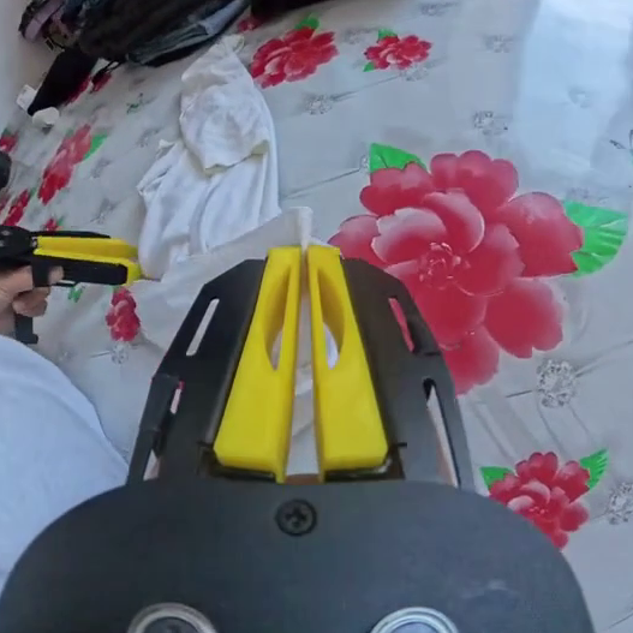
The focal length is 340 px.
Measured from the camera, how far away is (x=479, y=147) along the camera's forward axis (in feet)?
0.93

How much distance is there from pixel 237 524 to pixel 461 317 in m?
0.25

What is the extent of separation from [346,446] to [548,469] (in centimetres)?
23.8

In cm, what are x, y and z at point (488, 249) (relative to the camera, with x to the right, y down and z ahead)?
(14.6, -5.2, 26.2)

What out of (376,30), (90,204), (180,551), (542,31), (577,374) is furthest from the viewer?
(90,204)

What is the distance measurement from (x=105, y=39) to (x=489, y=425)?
35.17 inches

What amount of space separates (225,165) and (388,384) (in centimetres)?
38.5

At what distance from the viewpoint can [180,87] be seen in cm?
48.4

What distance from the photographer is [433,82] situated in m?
0.32

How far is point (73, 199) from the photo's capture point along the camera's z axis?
511mm

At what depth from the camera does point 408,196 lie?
0.30m

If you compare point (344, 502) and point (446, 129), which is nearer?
point (344, 502)

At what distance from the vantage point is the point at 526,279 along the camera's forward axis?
0.25m

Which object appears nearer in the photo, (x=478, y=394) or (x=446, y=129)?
(x=478, y=394)

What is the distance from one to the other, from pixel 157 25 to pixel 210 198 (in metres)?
0.49

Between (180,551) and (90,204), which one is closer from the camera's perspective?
(180,551)

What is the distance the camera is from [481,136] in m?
0.28

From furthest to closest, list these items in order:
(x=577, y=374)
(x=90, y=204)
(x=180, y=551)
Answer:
(x=90, y=204)
(x=577, y=374)
(x=180, y=551)

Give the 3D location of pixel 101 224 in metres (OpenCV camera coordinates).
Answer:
(-0.343, -0.137, 0.452)

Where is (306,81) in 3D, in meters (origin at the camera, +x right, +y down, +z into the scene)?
(-0.007, -0.314, 0.381)

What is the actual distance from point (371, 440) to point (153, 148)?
0.56 metres

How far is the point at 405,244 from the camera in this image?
288 mm

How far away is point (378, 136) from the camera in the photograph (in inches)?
12.70
